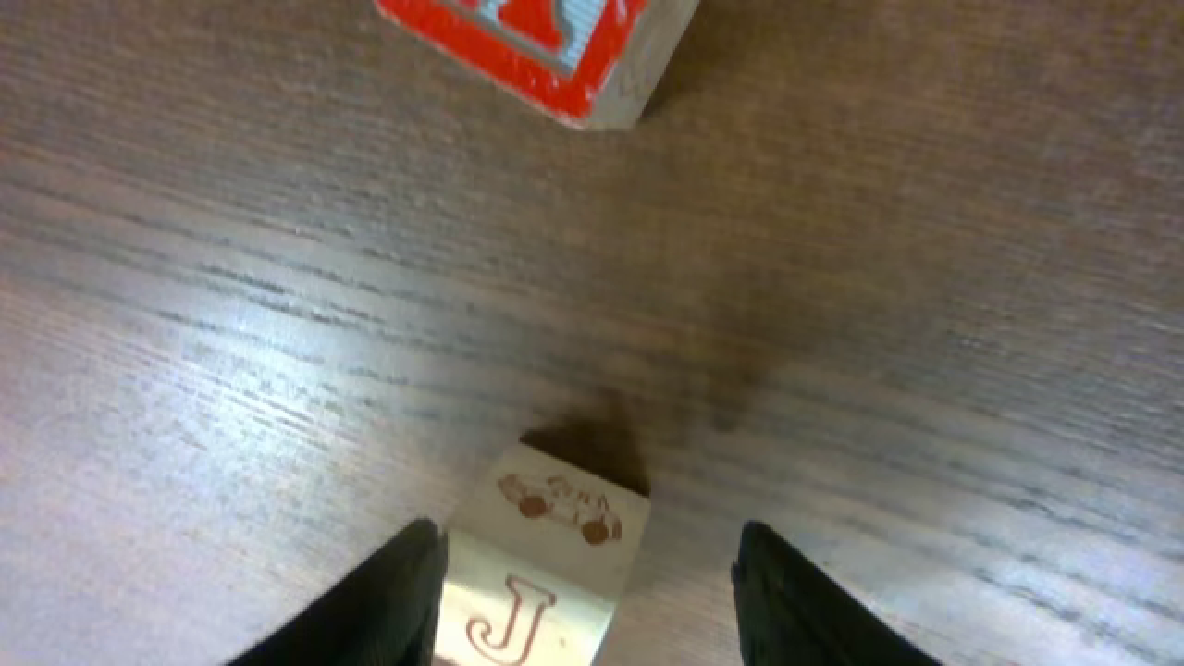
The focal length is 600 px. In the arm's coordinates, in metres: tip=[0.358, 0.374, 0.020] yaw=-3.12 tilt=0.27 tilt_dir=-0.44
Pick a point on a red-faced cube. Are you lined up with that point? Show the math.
Red-faced cube: pixel (578, 52)
Spot straight below the gripper: (595, 526)
Error right in the image ≈ 0.001 m
Error up in the image ≈ 0.072 m
Image right, in the arm's axes = (cos(yaw), sin(yaw)) = (cos(-3.12), sin(-3.12)) = (-1.000, -0.022)
Image up, in the arm's axes = (-sin(yaw), cos(yaw)) = (0.022, -1.000)
Move = error right × image right + error up × image up = 0.001 × (-1.000, -0.022) + 0.072 × (0.022, -1.000) = (0.001, -0.072) m
Goal = tip + move = (0.358, 0.374) + (0.001, -0.072) = (0.359, 0.302) m
Length of the move = √(0.001² + (-0.072)²) = 0.072 m
Lined up (within 0.02 m)? 0.072 ≥ 0.02, so no
